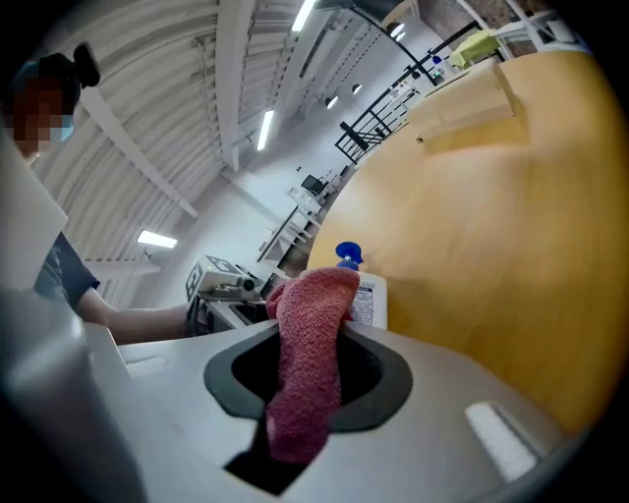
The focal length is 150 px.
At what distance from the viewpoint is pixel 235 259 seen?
12.376 feet

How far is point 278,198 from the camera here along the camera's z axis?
4171mm

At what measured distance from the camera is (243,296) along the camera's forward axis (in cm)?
19.7

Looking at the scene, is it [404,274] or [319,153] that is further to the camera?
[319,153]

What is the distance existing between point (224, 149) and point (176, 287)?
12.483 ft

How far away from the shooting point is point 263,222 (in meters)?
4.052

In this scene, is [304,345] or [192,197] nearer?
[304,345]

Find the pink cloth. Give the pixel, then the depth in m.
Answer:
(313, 305), 0.089 m

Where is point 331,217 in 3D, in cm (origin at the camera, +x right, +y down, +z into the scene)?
(7.0, -10.3, 51.6)

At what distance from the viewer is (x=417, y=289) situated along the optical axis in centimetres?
12.9

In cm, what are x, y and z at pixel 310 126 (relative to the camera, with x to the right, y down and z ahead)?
(-6.1, -434.7, 448.5)

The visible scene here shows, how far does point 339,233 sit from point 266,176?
14.705 feet

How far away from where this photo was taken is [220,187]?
362.8 centimetres

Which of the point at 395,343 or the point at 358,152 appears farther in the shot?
the point at 358,152

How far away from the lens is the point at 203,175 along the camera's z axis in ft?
9.519

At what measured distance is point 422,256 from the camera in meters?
0.145

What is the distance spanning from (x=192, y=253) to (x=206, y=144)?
2734mm

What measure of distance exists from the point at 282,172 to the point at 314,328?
4.877m
